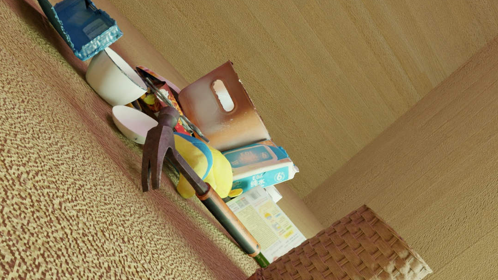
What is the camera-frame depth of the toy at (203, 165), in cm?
80.5
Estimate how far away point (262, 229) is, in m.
0.829
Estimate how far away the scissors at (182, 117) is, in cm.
77.9
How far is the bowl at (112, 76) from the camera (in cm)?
78.2
